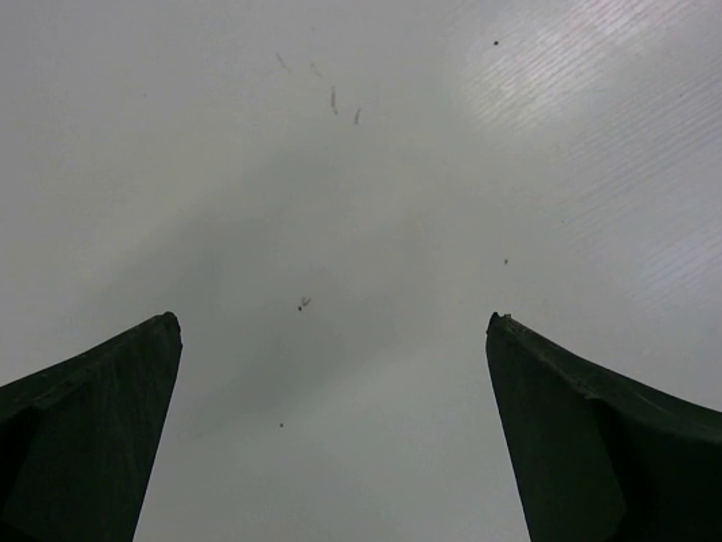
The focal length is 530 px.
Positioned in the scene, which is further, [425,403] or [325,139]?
[425,403]

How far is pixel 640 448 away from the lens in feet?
0.232

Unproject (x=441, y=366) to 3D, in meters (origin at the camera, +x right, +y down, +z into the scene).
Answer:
(0.054, 0.065, 0.359)

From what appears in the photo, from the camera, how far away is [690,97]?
0.301 m

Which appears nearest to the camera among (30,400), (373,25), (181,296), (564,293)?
(30,400)

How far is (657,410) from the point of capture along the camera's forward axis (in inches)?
3.14

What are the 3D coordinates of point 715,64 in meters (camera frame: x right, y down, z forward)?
(0.200, -0.116, 0.295)

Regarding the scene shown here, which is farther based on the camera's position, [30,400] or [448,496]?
[448,496]

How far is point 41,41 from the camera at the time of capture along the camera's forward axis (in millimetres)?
331

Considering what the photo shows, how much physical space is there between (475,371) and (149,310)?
0.229 metres

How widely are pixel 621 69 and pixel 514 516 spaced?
12.05 inches

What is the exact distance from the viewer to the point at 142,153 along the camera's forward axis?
343 mm

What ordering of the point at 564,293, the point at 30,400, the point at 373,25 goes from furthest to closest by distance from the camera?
the point at 564,293, the point at 373,25, the point at 30,400

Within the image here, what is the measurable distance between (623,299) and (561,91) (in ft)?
0.442

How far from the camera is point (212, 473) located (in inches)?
15.78

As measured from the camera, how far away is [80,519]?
0.096m

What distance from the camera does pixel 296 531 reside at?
0.406m

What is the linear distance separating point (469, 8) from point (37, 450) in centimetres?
30.5

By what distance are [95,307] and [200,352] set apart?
8.3cm

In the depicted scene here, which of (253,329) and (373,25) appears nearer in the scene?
(373,25)

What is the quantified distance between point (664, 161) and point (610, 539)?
29.1 centimetres

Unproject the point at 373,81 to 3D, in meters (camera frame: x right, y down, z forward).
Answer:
(0.008, -0.114, 0.317)

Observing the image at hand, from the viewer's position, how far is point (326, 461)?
0.387m
